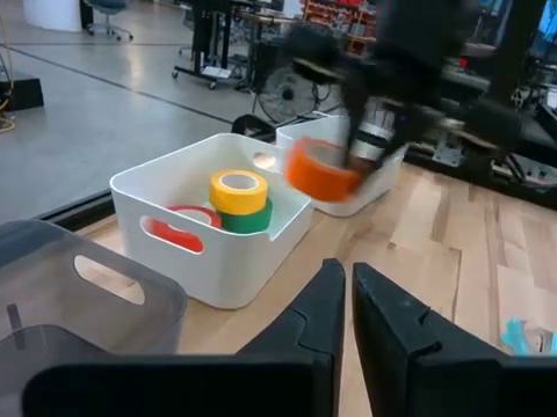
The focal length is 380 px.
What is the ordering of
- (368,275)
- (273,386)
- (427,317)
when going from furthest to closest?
(368,275) > (427,317) > (273,386)

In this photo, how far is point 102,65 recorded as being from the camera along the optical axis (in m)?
3.531

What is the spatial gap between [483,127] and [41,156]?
2223 mm

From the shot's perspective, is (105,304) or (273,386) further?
(105,304)

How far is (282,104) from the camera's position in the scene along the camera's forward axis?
10.761 feet

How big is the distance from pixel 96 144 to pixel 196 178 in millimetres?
2039

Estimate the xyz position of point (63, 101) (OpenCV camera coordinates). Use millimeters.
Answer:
(-1447, -726, 2678)

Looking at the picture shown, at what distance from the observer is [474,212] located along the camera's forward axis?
568 mm

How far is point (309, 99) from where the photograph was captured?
11.058ft

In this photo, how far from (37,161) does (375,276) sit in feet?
7.408

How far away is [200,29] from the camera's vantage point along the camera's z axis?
134.64 inches

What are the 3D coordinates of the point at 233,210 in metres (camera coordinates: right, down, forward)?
(-0.045, 0.002, 0.394)

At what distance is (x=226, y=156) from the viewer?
1.531 feet

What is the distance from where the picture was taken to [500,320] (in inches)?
14.20

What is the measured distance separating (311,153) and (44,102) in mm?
2881

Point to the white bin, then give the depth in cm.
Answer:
(218, 250), 29.0 cm

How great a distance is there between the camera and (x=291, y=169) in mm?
275

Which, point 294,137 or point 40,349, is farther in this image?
point 294,137
